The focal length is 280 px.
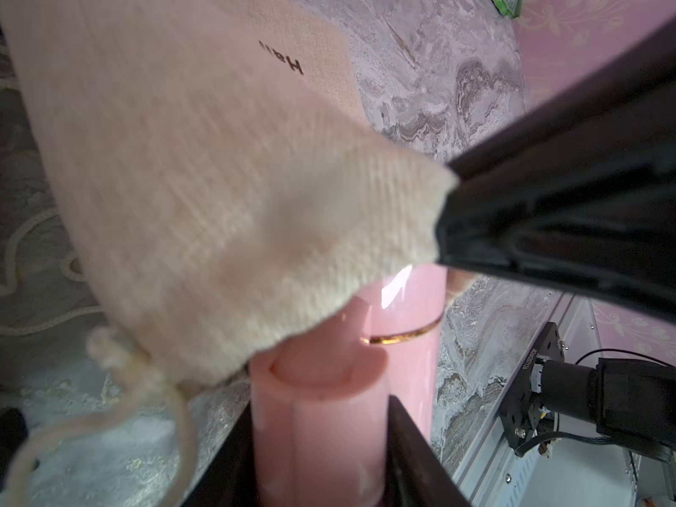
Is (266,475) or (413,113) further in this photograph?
(413,113)

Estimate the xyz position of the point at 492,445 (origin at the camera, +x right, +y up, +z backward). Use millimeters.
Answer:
(184, -214, -352)

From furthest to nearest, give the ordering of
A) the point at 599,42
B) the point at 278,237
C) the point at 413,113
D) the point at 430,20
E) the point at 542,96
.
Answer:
the point at 542,96 → the point at 599,42 → the point at 430,20 → the point at 413,113 → the point at 278,237

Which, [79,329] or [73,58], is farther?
[79,329]

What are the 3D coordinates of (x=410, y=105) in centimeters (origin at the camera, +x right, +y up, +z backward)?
(7.5, 14.5, -30.0)

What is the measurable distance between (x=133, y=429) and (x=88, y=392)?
2.8cm

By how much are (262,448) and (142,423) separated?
12.8 cm

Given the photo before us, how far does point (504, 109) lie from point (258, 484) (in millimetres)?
525

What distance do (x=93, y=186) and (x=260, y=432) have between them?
58mm

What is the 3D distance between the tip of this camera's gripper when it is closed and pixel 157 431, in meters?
0.114

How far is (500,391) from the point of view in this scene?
371mm

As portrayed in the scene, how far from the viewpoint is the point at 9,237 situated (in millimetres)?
119

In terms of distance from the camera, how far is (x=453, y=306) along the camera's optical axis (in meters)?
0.322

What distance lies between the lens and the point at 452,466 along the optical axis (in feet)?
0.991

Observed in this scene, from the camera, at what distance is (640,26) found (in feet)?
1.441

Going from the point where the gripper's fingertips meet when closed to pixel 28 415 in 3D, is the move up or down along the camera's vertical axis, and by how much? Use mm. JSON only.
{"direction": "down", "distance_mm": 18}

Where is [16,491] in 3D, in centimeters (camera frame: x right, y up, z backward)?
(-13.6, -9.4, -11.5)

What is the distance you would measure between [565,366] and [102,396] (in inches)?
19.49

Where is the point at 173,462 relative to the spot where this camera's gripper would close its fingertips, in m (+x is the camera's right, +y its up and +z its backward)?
(-0.086, -0.058, -0.057)

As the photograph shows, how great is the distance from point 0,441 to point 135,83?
152mm

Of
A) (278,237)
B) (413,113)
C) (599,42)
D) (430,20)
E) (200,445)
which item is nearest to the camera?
(278,237)

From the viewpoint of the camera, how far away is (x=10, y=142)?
0.121 meters

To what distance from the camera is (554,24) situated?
0.498m

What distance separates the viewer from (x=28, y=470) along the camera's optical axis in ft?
0.385

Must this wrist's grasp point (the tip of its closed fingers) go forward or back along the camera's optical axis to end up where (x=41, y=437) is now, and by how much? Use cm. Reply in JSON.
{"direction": "forward", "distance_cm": 2.3}

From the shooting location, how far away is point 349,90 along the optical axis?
240 mm

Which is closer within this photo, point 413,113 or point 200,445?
point 200,445
